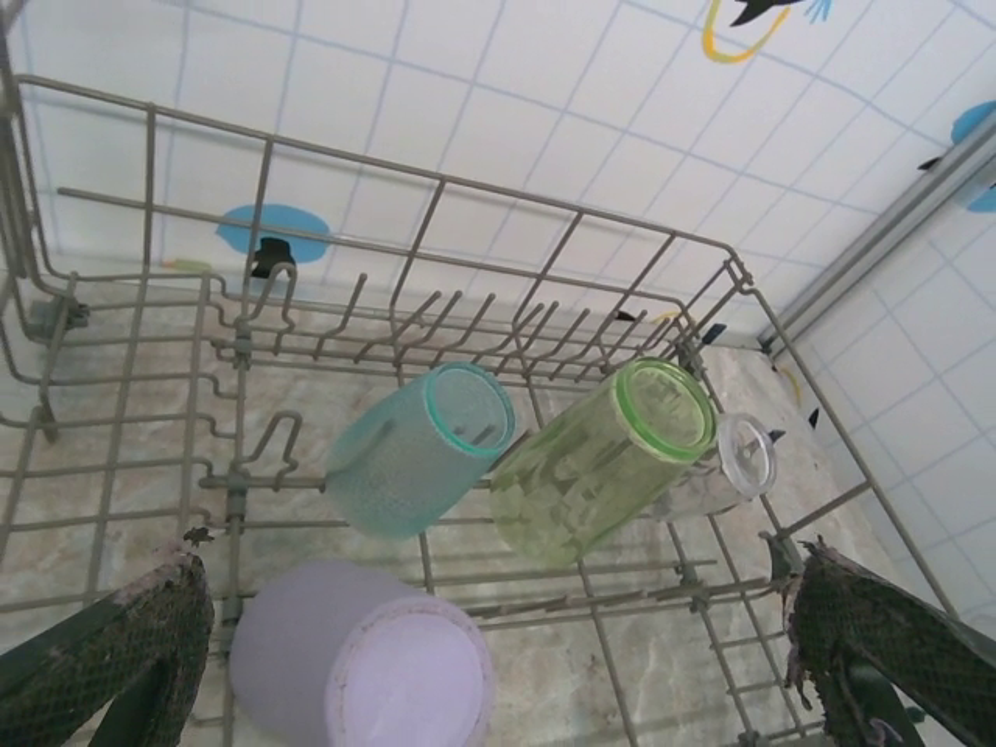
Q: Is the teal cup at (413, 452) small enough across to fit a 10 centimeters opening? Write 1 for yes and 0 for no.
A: 1
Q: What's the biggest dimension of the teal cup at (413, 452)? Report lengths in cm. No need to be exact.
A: Best guess, 12 centimeters.
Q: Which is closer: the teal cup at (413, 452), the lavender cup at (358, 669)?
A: It looks like the lavender cup is nearer.
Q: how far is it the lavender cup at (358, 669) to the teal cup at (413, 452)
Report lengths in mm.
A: About 123 millimeters, straight-line.
